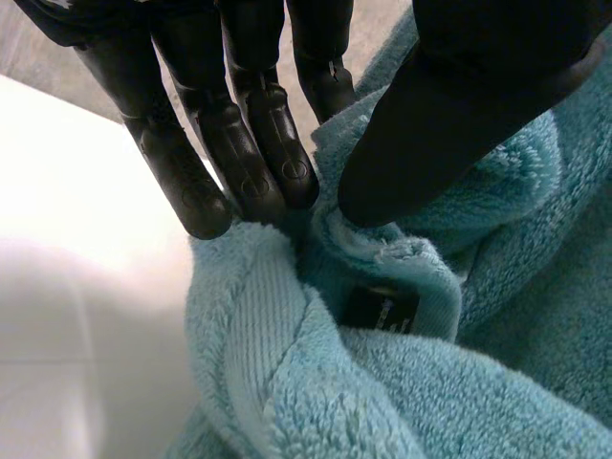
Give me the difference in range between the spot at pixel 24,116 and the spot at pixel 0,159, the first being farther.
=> 9.3 centimetres
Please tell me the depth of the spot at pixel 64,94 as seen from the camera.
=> 53.5 centimetres
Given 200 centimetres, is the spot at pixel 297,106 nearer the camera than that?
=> yes
